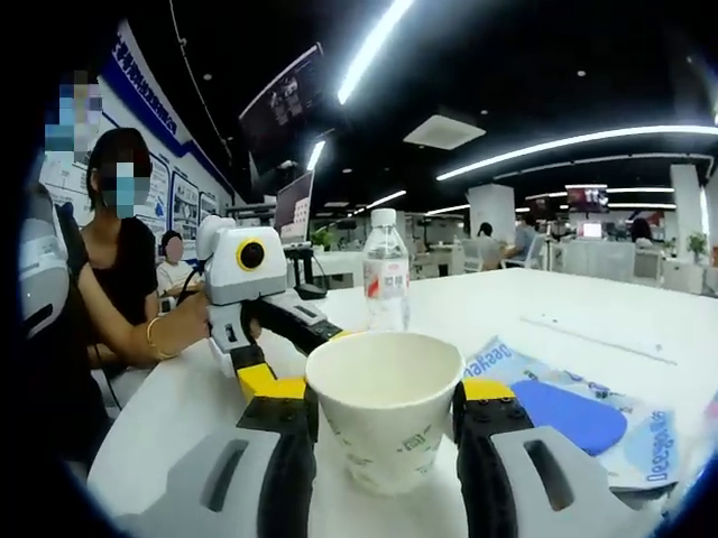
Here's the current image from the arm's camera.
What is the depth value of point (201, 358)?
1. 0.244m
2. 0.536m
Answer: 1. 0.244m
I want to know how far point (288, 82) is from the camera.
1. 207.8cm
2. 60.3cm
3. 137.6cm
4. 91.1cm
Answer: 2. 60.3cm
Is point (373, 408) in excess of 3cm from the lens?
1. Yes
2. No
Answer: 1. Yes
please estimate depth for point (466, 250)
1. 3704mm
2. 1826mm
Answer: 1. 3704mm
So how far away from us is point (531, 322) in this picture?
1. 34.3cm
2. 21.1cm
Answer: 1. 34.3cm
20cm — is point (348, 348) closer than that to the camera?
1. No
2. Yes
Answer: 2. Yes
